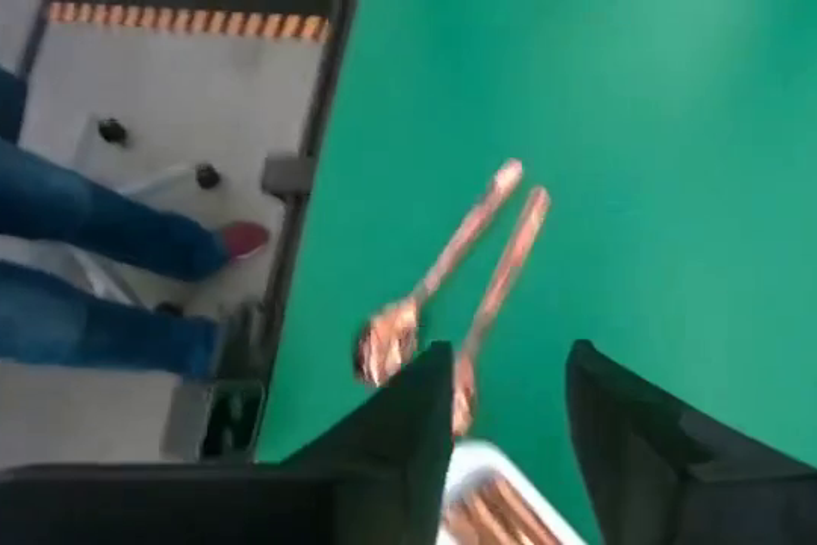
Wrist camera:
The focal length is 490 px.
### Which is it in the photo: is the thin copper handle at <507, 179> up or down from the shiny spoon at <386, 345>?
Up.

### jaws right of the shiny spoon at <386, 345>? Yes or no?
Yes.

